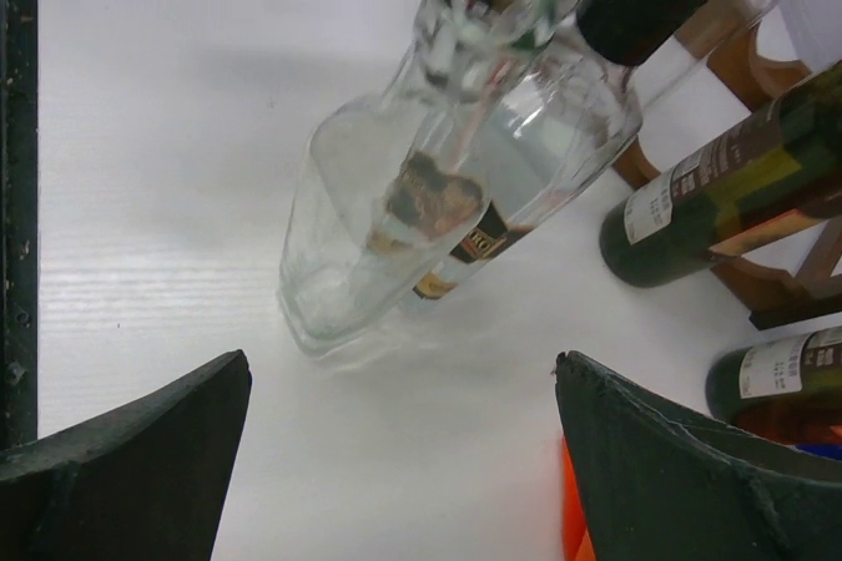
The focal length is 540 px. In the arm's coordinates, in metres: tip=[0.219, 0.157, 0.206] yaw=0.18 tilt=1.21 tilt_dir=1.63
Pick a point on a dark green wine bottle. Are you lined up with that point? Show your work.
Dark green wine bottle: pixel (837, 146)
Going straight down, the gripper lands at: (306, 419)
Gap right in the image ≈ 0.227 m
Gap up in the image ≈ 0.123 m
Image right, in the arm's axes = (cos(yaw), sin(yaw)) = (cos(0.18), sin(0.18)) = (0.984, 0.179)
Image up, in the arm's axes = (-sin(yaw), cos(yaw)) = (-0.179, 0.984)
Move = gap right × image right + gap up × image up = 0.227 × (0.984, 0.179) + 0.123 × (-0.179, 0.984) = (0.201, 0.162) m
Goal = tip + move = (0.219, 0.157) + (0.201, 0.162) = (0.420, 0.319) m
Length of the move = √(0.201² + 0.162²) = 0.258 m
Lined up (within 0.02 m)? 0.258 ≥ 0.02, so no
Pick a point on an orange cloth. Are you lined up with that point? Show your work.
Orange cloth: pixel (579, 557)
Going straight down, the gripper lands at: (306, 419)
Gap right in the image ≈ 0.170 m
Gap up in the image ≈ -0.081 m
Image right, in the arm's axes = (cos(yaw), sin(yaw)) = (cos(0.18), sin(0.18)) = (0.984, 0.179)
Image up, in the arm's axes = (-sin(yaw), cos(yaw)) = (-0.179, 0.984)
Move = gap right × image right + gap up × image up = 0.170 × (0.984, 0.179) + (-0.081) × (-0.179, 0.984) = (0.182, -0.049) m
Goal = tip + move = (0.219, 0.157) + (0.182, -0.049) = (0.401, 0.108) m
Length of the move = √(0.182² + (-0.049)²) = 0.188 m
Lined up (within 0.02 m)? 0.188 ≥ 0.02, so no
